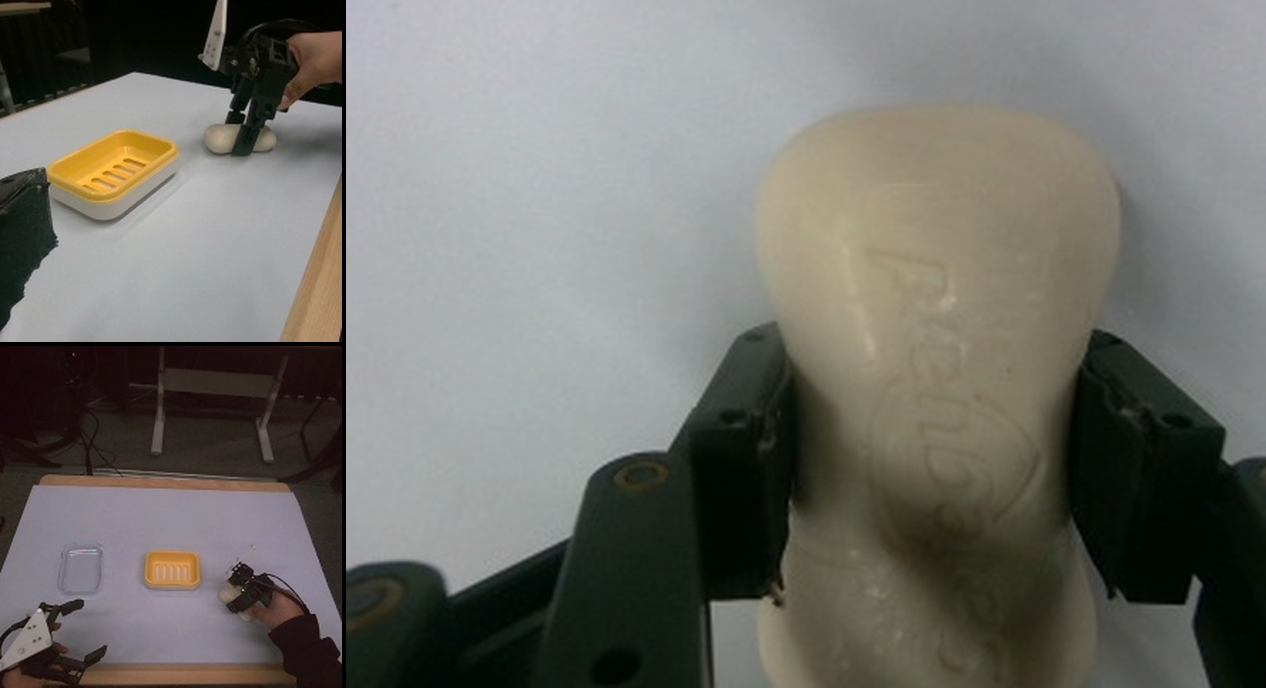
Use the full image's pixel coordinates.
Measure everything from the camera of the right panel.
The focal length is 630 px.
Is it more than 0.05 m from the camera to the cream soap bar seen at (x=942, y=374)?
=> yes
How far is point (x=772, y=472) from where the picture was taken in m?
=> 0.072
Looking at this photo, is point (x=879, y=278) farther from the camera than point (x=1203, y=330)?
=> no
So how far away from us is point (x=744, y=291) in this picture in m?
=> 0.114
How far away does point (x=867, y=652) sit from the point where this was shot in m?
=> 0.073
